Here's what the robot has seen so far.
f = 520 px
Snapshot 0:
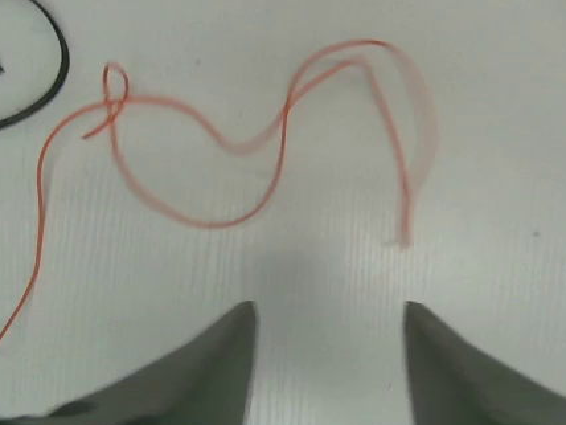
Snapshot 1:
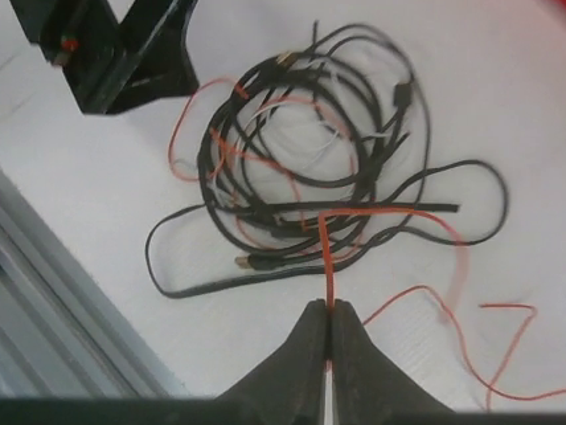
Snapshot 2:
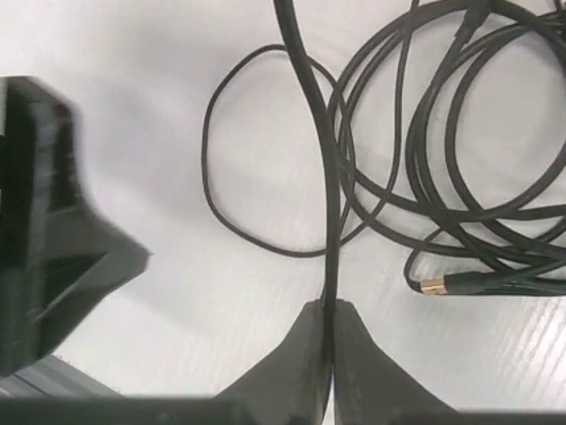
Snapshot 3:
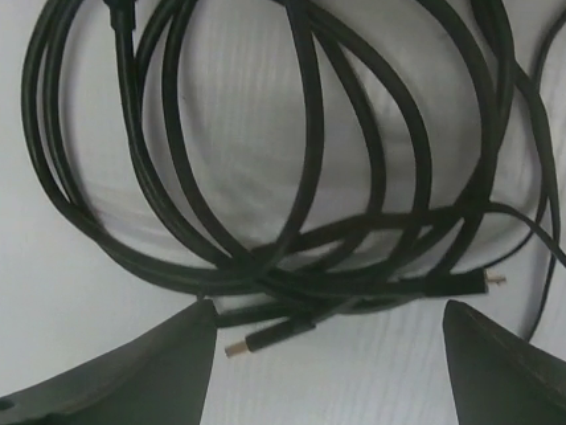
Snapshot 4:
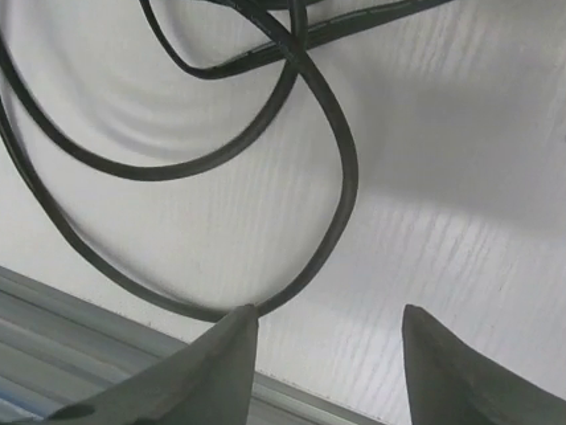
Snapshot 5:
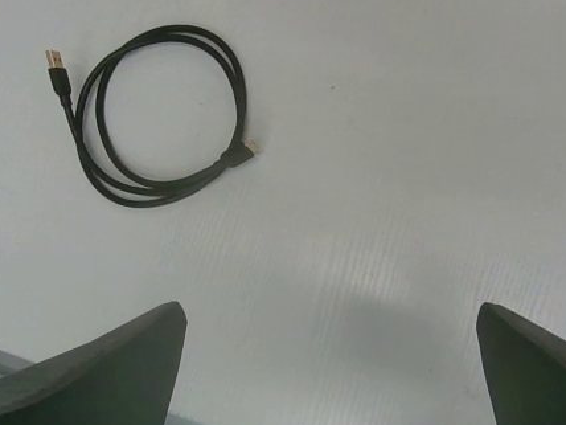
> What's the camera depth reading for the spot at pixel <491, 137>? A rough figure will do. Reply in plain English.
In this image, the depth of the spot at pixel <491, 137> is roughly 35 cm.
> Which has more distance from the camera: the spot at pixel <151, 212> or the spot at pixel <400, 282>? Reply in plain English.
Measured from the camera, the farther of the spot at pixel <400, 282> and the spot at pixel <151, 212> is the spot at pixel <151, 212>.
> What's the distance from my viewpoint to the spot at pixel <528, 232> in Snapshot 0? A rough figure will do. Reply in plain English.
The spot at pixel <528, 232> in Snapshot 0 sits 29 cm from the camera.
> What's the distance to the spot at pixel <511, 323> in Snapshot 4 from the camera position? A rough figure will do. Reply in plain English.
The spot at pixel <511, 323> in Snapshot 4 has a depth from the camera of 19 cm.
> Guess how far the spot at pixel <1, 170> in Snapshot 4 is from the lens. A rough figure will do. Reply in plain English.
The spot at pixel <1, 170> in Snapshot 4 is at a depth of 27 cm.
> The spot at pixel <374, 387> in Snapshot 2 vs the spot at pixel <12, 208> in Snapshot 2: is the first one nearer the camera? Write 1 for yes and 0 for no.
1
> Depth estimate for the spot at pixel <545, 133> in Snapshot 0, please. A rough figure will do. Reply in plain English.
The camera depth at the spot at pixel <545, 133> in Snapshot 0 is 29 cm.
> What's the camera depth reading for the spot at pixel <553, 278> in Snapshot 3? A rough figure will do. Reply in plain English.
Seen from the camera, the spot at pixel <553, 278> in Snapshot 3 lies at a depth of 19 cm.
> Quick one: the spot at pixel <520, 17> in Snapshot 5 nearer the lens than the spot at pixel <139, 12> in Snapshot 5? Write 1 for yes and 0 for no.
1
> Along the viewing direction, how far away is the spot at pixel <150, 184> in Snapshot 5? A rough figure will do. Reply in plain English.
The distance between the camera and the spot at pixel <150, 184> in Snapshot 5 comes out to 40 cm.
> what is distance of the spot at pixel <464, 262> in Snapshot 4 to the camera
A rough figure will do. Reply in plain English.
The estimated depth of the spot at pixel <464, 262> in Snapshot 4 from the camera is 19 cm.
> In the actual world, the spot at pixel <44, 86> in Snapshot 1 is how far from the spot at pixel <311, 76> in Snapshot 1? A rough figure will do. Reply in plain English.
The direct distance between the spot at pixel <44, 86> in Snapshot 1 and the spot at pixel <311, 76> in Snapshot 1 works out to 23 cm.
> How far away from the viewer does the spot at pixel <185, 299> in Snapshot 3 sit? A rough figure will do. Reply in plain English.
The spot at pixel <185, 299> in Snapshot 3 has a depth from the camera of 24 cm.
